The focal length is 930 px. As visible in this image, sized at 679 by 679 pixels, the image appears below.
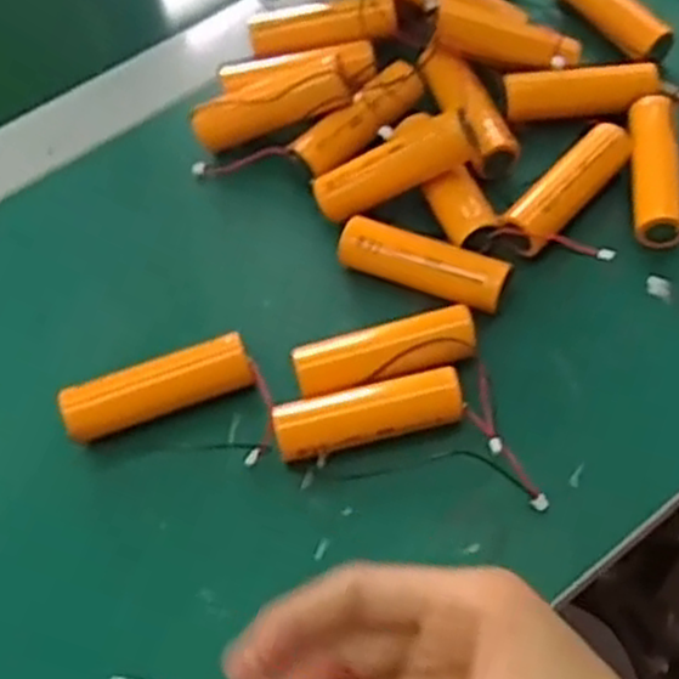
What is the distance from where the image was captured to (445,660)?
251mm

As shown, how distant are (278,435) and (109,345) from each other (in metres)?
0.10

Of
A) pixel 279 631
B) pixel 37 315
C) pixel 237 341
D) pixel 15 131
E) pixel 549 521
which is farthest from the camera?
pixel 15 131

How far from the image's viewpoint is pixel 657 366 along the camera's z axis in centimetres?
37.3

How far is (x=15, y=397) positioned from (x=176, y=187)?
4.72 inches

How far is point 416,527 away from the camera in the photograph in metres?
0.35

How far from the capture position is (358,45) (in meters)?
0.45

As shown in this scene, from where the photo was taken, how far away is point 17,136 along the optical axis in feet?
1.55

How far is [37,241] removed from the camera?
1.428ft

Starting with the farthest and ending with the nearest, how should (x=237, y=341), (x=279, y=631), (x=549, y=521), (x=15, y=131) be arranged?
(x=15, y=131) > (x=237, y=341) > (x=549, y=521) > (x=279, y=631)

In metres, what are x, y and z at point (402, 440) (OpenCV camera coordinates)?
(0.025, 0.040, 0.366)

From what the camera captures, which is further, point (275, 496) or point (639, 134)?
point (639, 134)

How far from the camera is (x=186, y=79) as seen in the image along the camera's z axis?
18.99 inches

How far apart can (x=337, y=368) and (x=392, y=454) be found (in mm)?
40

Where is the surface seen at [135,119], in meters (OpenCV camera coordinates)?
(-0.097, -0.105, 0.473)

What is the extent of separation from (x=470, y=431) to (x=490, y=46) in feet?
0.59

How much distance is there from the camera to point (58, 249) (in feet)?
1.42

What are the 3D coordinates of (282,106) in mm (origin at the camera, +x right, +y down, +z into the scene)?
(-25, -105, 436)

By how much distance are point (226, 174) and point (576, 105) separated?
6.47 inches

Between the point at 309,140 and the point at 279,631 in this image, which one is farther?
the point at 309,140

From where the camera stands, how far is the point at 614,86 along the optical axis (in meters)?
0.43

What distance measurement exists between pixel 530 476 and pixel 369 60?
212 mm

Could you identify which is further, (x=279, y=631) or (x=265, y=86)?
(x=265, y=86)
